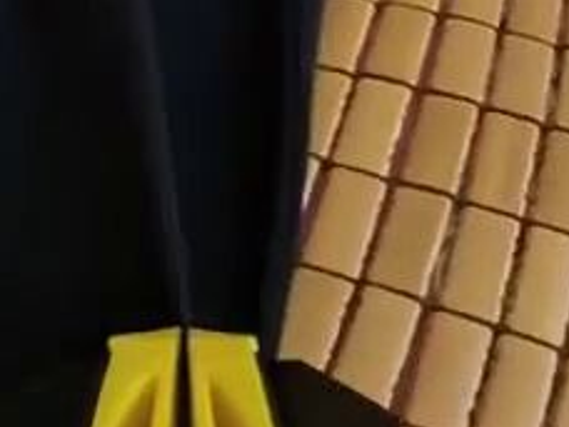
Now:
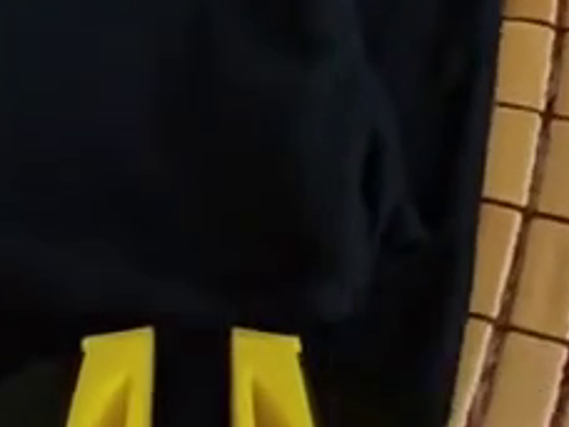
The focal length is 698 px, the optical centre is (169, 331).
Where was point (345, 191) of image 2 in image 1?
moved
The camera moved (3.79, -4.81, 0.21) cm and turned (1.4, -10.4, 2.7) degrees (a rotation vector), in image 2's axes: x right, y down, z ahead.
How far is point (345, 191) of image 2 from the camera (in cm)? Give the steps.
Match in image 1: it moved, so can't triangulate
Depth ≈ 22.5 cm
